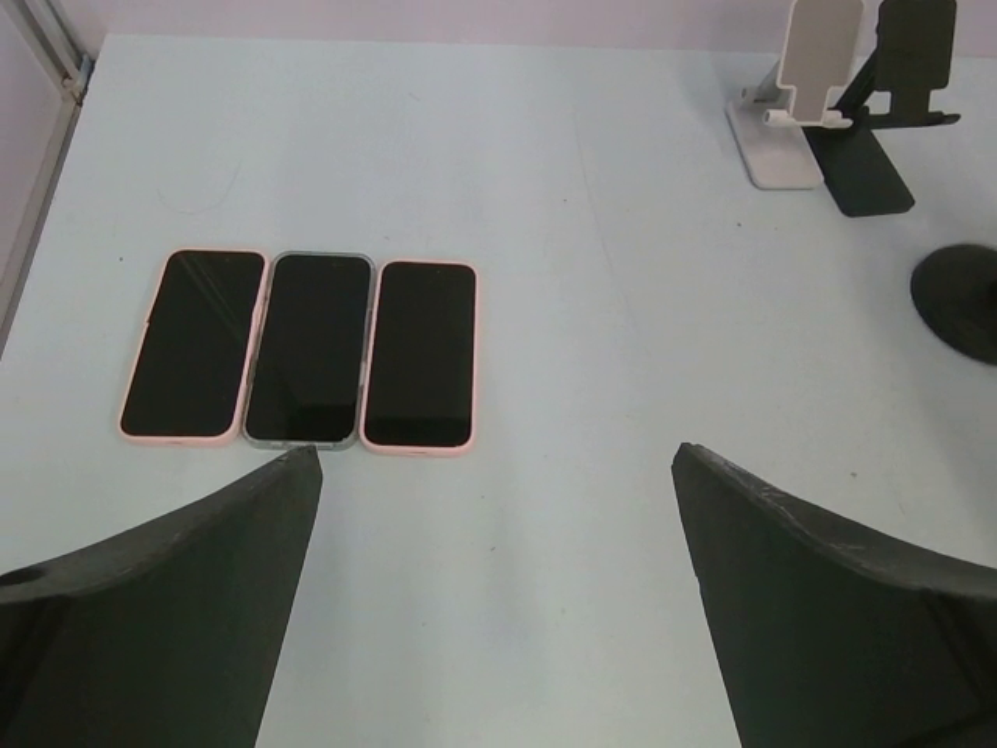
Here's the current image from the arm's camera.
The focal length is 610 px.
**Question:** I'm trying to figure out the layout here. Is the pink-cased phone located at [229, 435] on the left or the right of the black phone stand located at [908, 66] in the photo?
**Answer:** left

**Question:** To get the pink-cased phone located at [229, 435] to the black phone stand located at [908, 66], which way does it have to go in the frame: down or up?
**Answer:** up

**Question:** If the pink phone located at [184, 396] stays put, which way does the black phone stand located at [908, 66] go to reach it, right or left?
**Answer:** left

